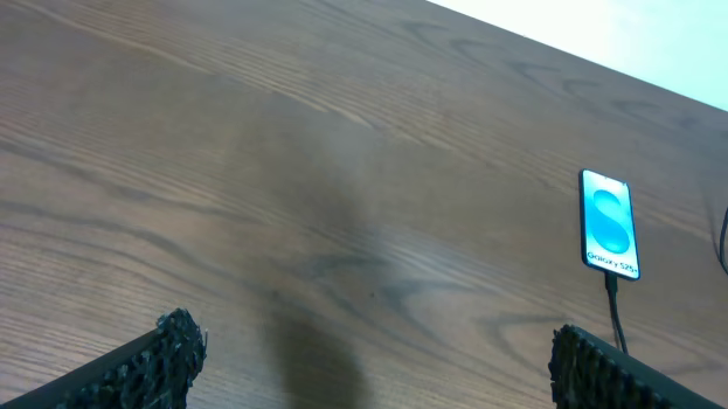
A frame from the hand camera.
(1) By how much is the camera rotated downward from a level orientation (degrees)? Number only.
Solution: 58
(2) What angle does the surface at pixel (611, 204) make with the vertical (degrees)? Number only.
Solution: 89
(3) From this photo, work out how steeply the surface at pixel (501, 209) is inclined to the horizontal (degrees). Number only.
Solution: 0
